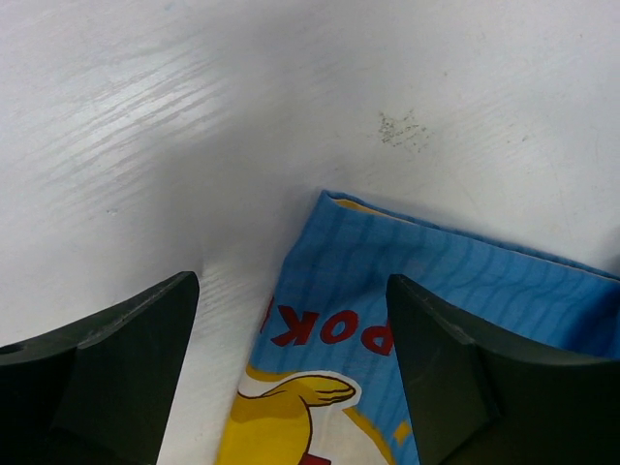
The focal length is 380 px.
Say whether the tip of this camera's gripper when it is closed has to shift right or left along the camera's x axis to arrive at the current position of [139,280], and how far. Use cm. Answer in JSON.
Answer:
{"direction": "left", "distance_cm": 6.1}

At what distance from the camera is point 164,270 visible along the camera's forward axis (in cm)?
15.2

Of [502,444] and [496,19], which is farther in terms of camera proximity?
[496,19]

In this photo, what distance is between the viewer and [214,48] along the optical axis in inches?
4.95

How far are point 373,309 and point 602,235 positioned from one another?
0.116m

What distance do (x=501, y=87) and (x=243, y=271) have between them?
0.125 m

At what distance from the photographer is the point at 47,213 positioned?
0.450 ft

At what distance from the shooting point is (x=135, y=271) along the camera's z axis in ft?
0.493

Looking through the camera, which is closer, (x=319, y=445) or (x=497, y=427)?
(x=497, y=427)

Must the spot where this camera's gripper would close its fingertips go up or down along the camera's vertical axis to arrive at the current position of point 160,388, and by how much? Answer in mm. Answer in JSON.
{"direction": "down", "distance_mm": 28}

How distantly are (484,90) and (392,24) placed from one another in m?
0.045

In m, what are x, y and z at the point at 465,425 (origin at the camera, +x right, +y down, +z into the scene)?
(0.033, 0.038, 0.076)

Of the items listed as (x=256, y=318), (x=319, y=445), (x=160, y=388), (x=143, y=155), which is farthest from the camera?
(x=319, y=445)

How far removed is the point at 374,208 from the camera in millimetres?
155

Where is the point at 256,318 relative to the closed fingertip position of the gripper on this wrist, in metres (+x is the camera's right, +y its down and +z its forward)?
(-0.016, 0.018, 0.017)

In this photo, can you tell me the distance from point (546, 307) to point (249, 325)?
146mm

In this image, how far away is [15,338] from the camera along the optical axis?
6.03 inches

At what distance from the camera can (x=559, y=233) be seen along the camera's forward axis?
0.570ft

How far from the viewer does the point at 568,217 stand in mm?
171

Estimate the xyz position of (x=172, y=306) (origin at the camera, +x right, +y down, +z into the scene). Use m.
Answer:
(-0.043, 0.022, 0.122)

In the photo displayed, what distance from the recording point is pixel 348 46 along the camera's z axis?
131mm

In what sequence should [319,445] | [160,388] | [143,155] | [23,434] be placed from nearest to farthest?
[23,434] → [160,388] → [143,155] → [319,445]

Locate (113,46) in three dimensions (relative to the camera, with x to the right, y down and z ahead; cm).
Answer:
(-6.2, -6.2, 12.1)

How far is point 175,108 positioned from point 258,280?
7.3 centimetres

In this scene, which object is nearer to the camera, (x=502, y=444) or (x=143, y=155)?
(x=502, y=444)

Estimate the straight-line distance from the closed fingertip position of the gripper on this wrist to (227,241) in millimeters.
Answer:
30

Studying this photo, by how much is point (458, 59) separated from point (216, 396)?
6.95 inches
